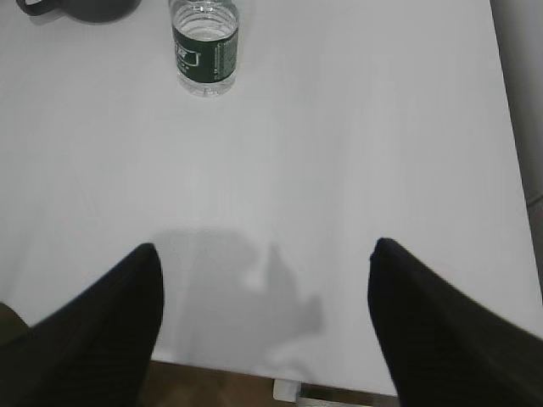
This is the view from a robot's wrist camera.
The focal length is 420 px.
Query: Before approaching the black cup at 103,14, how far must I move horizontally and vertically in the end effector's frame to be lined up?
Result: Move the gripper 16.7 centimetres to the left and 5.7 centimetres up.
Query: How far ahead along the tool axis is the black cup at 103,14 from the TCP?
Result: 38.0 centimetres in the pointing direction.
